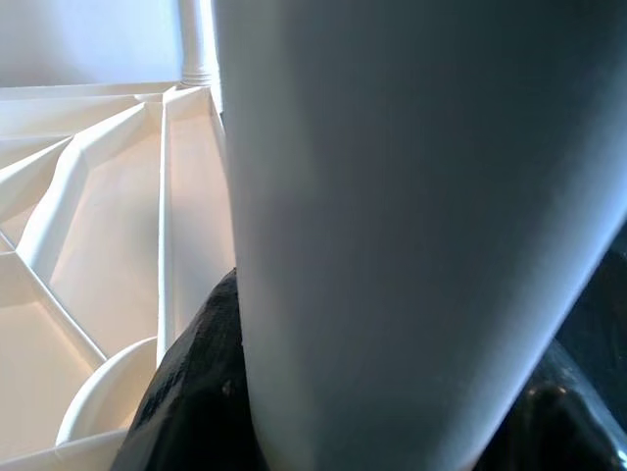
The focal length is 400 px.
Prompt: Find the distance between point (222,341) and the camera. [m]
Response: 0.062 m

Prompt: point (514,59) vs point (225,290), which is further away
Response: point (225,290)

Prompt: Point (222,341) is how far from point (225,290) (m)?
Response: 0.012 m

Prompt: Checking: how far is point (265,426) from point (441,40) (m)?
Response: 0.056 m

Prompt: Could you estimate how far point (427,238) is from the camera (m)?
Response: 0.050 m

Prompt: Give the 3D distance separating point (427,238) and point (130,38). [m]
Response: 0.486 m

